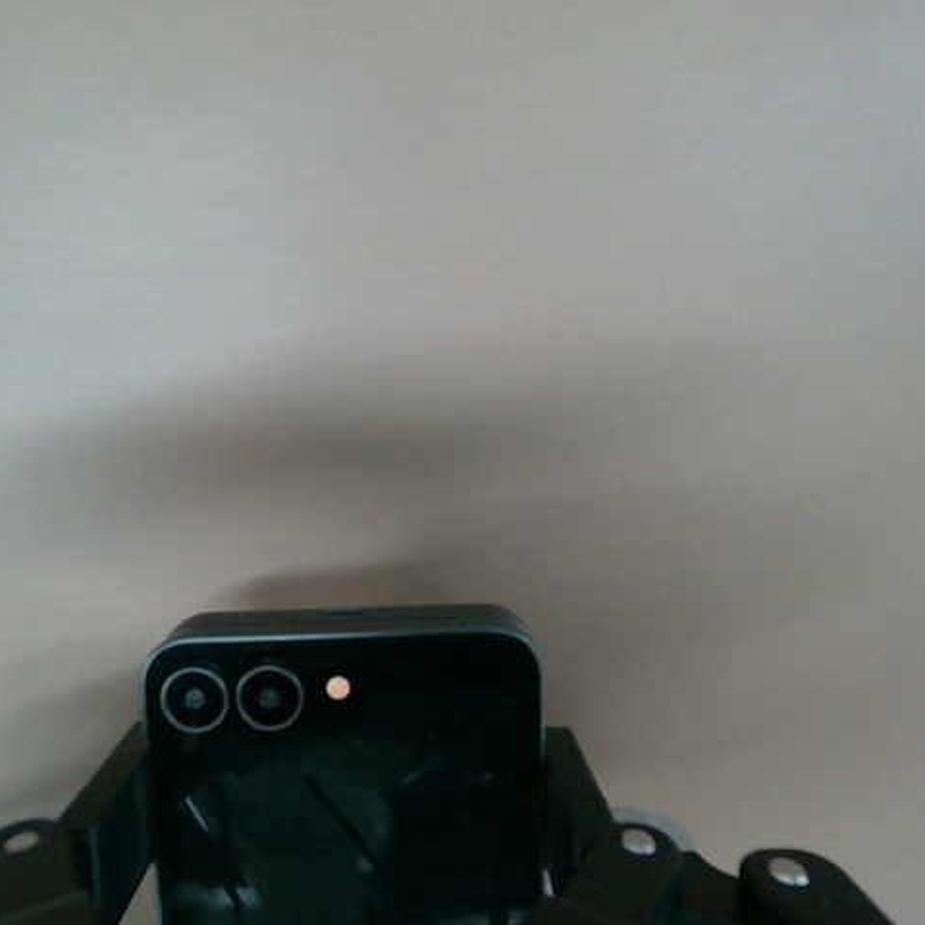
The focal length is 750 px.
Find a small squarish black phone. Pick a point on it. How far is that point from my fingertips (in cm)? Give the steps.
Where the fingertips would meet: pixel (352, 753), depth ≈ 16.4 cm
Small squarish black phone: pixel (347, 756), depth ≈ 13.5 cm
Ahead = object depth - fingertip depth = 13.5 - 16.4 = -2.9 cm
Right of the fingertips ≈ 0.1 cm
Down from the fingertips ≈ -1.1 cm
Total distance = sqrt(ahead^2 + right^2 + down^2) = sqrt((-2.9)^2 + 0.1^2 + (-1.1)^2) = 3.1 cm
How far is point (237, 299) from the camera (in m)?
0.184
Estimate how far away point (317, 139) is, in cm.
18.2
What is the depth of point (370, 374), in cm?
19.3
